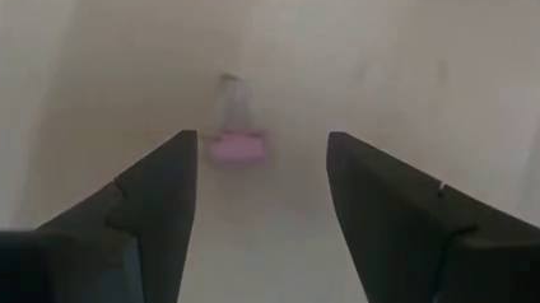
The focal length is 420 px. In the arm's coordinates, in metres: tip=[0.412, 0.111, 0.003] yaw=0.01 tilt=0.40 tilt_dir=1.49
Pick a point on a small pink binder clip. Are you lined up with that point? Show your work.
Small pink binder clip: pixel (237, 149)
Going straight down, the gripper lands at: (260, 160)
Gap right in the image ≈ -0.007 m
Gap up in the image ≈ 0.003 m
Image right, in the arm's axes = (cos(yaw), sin(yaw)) = (cos(0.01), sin(0.01)) = (1.000, 0.010)
Image up, in the arm's axes = (-sin(yaw), cos(yaw)) = (-0.010, 1.000)
Move = gap right × image right + gap up × image up = -0.007 × (1.000, 0.010) + 0.003 × (-0.010, 1.000) = (-0.007, 0.003) m
New position = tip + move = (0.412, 0.111) + (-0.007, 0.003) = (0.405, 0.114) m
Length of the move = √((-0.007)² + 0.003²) = 0.008 m
Lined up (within 0.02 m)? 0.008 < 0.02, so yes
